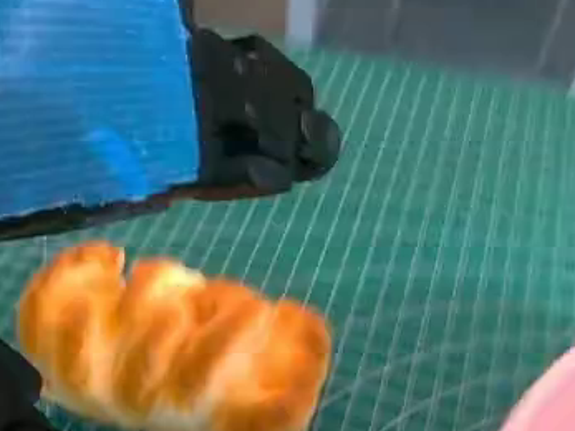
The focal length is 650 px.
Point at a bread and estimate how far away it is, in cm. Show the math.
Pixel: (174, 353)
Edges: (20, 300), (314, 401)
Span in pixels = √((314 − 20)² + (401 − 300)²) = 311 px
Real span ≈ 10.9 cm
Distance from the camera = focal length × real span / span in pixels = 650 × 10.9 / 311 = 22.8 cm
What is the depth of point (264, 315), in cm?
21.9
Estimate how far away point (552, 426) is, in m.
0.14
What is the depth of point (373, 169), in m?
0.31
